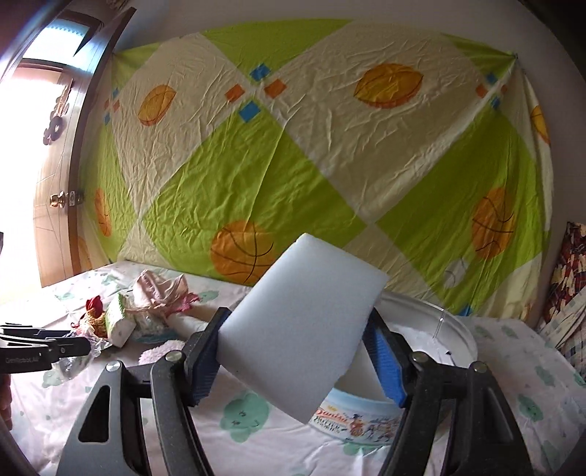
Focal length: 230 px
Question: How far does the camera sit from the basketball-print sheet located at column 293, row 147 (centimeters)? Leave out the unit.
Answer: 38.7

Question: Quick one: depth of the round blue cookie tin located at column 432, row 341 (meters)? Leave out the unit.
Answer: 0.300

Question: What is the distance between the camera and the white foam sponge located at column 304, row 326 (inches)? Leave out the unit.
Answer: 3.6

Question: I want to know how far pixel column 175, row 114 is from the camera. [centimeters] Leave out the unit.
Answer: 41.1

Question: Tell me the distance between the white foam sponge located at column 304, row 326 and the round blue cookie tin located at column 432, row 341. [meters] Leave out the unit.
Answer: 0.325

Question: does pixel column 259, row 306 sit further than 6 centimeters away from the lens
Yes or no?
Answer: yes

